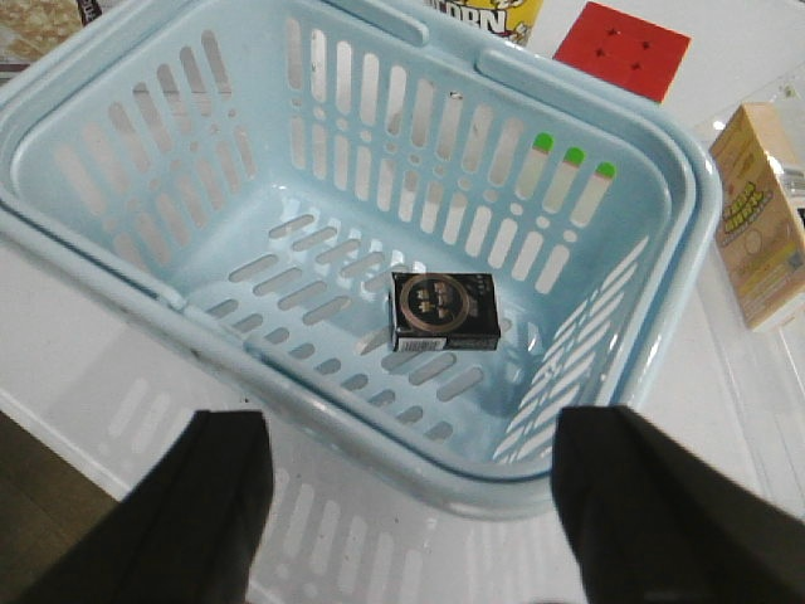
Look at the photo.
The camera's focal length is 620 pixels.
### If I add a logo on one half, which half makes it overlap the yellow carton at (761,214), right or left? Return JSON.
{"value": "right"}

### If the yellow carton at (761,214) swapped spots with whatever lies at the centre of the frame, would the yellow carton at (761,214) head left or right? Return JSON.
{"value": "left"}

